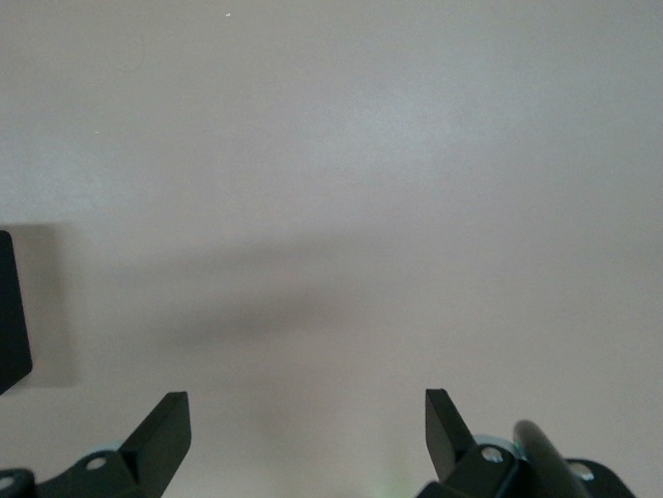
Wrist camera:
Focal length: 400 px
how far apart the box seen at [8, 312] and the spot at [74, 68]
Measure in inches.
14.1 in
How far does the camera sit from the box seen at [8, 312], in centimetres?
57.2 cm
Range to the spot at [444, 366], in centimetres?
60.5 cm
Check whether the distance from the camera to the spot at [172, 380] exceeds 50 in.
no
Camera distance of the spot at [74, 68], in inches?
21.5 in
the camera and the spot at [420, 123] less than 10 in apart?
no
